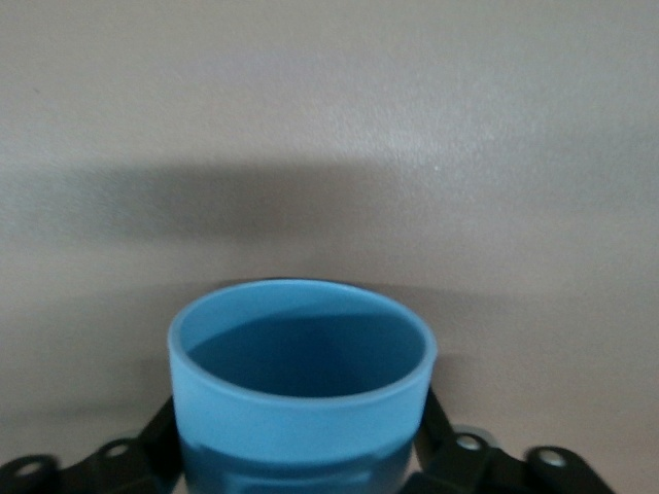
does the surface at (591, 337) sit closer to the lens than the surface at (320, 29) does No
does the surface at (191, 413) sit closer to the lens than the surface at (643, 176) does Yes
does the surface at (582, 363) sit closer to the lens than the surface at (214, 437) does No
